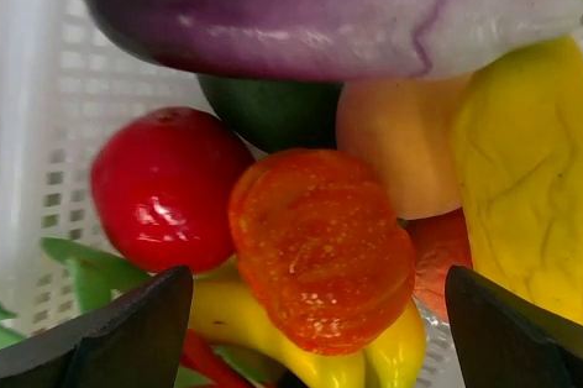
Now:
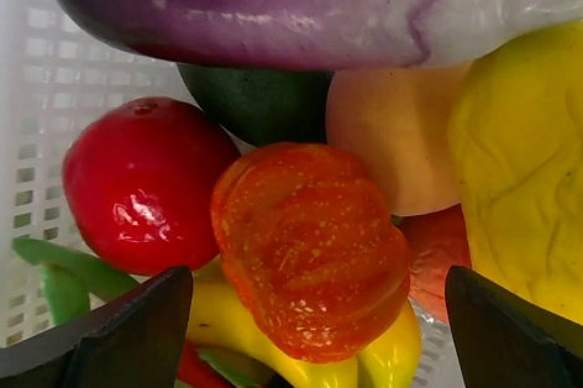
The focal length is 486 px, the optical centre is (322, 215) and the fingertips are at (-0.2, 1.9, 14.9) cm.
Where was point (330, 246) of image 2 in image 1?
[340, 242]
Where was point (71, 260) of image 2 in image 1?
[95, 258]
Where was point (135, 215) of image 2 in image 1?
[156, 216]
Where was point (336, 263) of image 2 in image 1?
[346, 258]
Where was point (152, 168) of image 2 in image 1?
[174, 172]
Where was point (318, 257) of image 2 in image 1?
[329, 252]
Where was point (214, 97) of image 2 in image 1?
[231, 107]
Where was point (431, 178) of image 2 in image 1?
[434, 183]
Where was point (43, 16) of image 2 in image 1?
[77, 32]
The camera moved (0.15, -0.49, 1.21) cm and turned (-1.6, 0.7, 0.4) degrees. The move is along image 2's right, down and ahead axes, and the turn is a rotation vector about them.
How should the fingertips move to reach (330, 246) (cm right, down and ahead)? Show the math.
Match in image 1: (340, 242)
Lens distortion: small
Corrected for the turn = (340, 242) rotated by (1.6, -0.7, -0.4) degrees = (334, 228)
Shift in y = 228 - 246 = -18 px
Pixels from centre = 228 - 215 = 13 px
Depth = (focal length × move down - pixels from centre × move ahead) / shift = (486 × (-0.49) - 13 × 1.21) / (-18) = (-238.14 - 15.73) / (-18) = -253.87 / (-18) = 14.1 cm
Right of the camera = (x - centre x) × depth / focal length = (330 - 322) × 14.1 / 486 = 0.2 cm
Down from the camera = (y - centre y) × depth / focal length = (246 - 215) × 14.1 / 486 = 0.9 cm
Offset = (right, down, depth) - fingertips = (0.2, 0.9, 14.1) - (-0.2, 1.9, 14.9) = (0.4, -1.0, -0.8) cm
Would the fingertips close on that exact spot? maybe
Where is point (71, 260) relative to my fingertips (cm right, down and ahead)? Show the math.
Match in image 1: (95, 258)
Lens distortion: small
Corrected for the turn = (95, 258) rotated by (1.6, -0.7, -0.4) degrees = (88, 246)
Shift in x = 88 - 71 = 17 px
Pixels from centre = 88 - 322 = -234 px
Depth = (focal length × move right - pixels from centre × move ahead) / shift = (486 × 0.15 - (-234) × 1.21) / 17 = (72.9 - (-283.14)) / 17 = 356.04 / 17 = 20.9 cm
Right of the camera = (x - centre x) × depth / focal length = (71 - 322) × 20.9 / 486 = -10.8 cm
Down from the camera = (y - centre y) × depth / focal length = (260 - 215) × 20.9 / 486 = 1.9 cm
Offset = (right, down, depth) - fingertips = (-10.8, 1.9, 20.9) - (-0.2, 1.9, 14.9) = (-10.6, 0.0, 6.0) cm
Would the fingertips close on that exact spot? no
